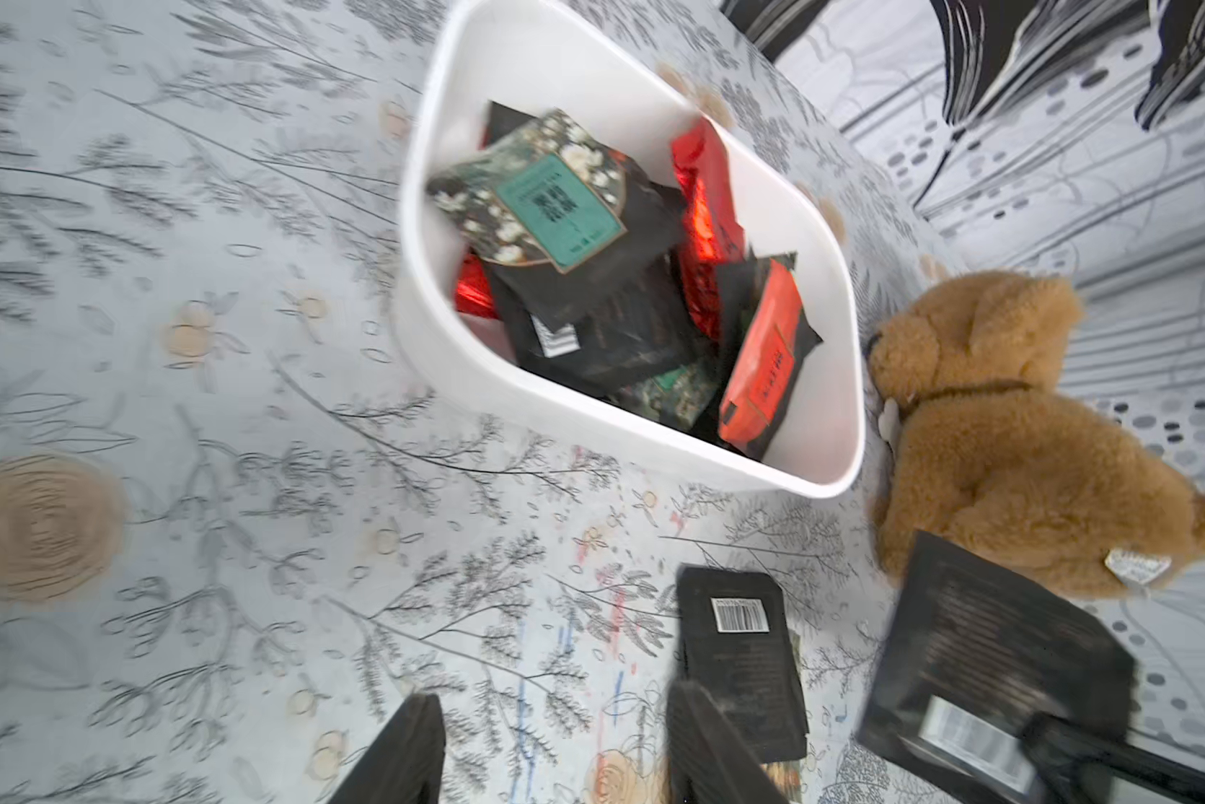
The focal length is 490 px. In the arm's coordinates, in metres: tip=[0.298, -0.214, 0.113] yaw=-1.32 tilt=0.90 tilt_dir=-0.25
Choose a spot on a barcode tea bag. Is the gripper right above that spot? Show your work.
Barcode tea bag: pixel (738, 644)
Spot straight below the gripper: (400, 655)
Error right in the picture ≈ 0.170 m
Error up in the picture ≈ -0.003 m
Picture right, in the arm's axes = (cos(yaw), sin(yaw)) = (cos(-1.32), sin(-1.32)) = (0.248, -0.969)
Picture up, in the arm's axes = (-sin(yaw), cos(yaw)) = (0.969, 0.248)
Move = error right · picture right + error up · picture up = 0.170 · (0.248, -0.969) + (-0.003) · (0.969, 0.248) = (0.039, -0.165) m
Target = tip + move = (0.298, -0.214) + (0.039, -0.165) = (0.337, -0.379) m
Length of the move = √(0.039² + (-0.165)²) = 0.170 m
Lined up (within 0.02 m)? 0.170 ≥ 0.02, so no
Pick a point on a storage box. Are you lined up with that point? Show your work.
Storage box: pixel (521, 55)
Spot straight below the gripper: (400, 655)
Error right in the picture ≈ 0.020 m
Error up in the picture ≈ 0.231 m
Picture right, in the arm's axes = (cos(yaw), sin(yaw)) = (cos(-1.32), sin(-1.32)) = (0.248, -0.969)
Picture up, in the arm's axes = (-sin(yaw), cos(yaw)) = (0.969, 0.248)
Move = error right · picture right + error up · picture up = 0.020 · (0.248, -0.969) + 0.231 · (0.969, 0.248) = (0.229, 0.038) m
Target = tip + move = (0.298, -0.214) + (0.229, 0.038) = (0.527, -0.176) m
Length of the move = √(0.229² + 0.038²) = 0.232 m
Lined up (within 0.02 m)? 0.232 ≥ 0.02, so no
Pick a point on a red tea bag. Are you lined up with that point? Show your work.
Red tea bag: pixel (714, 245)
Spot straight below the gripper: (400, 655)
Error right in the picture ≈ 0.106 m
Error up in the picture ≈ 0.159 m
Picture right, in the arm's axes = (cos(yaw), sin(yaw)) = (cos(-1.32), sin(-1.32)) = (0.248, -0.969)
Picture up, in the arm's axes = (-sin(yaw), cos(yaw)) = (0.969, 0.248)
Move = error right · picture right + error up · picture up = 0.106 · (0.248, -0.969) + 0.159 · (0.969, 0.248) = (0.180, -0.063) m
Target = tip + move = (0.298, -0.214) + (0.180, -0.063) = (0.478, -0.277) m
Length of the move = √(0.180² + (-0.063)²) = 0.191 m
Lined up (within 0.02 m)? 0.191 ≥ 0.02, so no
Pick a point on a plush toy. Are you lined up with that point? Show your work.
Plush toy: pixel (1022, 476)
Spot straight below the gripper: (400, 655)
Error right in the picture ≈ 0.355 m
Error up in the picture ≈ 0.085 m
Picture right, in the arm's axes = (cos(yaw), sin(yaw)) = (cos(-1.32), sin(-1.32)) = (0.248, -0.969)
Picture up, in the arm's axes = (-sin(yaw), cos(yaw)) = (0.969, 0.248)
Move = error right · picture right + error up · picture up = 0.355 · (0.248, -0.969) + 0.085 · (0.969, 0.248) = (0.170, -0.323) m
Target = tip + move = (0.298, -0.214) + (0.170, -0.323) = (0.468, -0.537) m
Length of the move = √(0.170² + (-0.323)²) = 0.365 m
Lined up (within 0.02 m)? 0.365 ≥ 0.02, so no
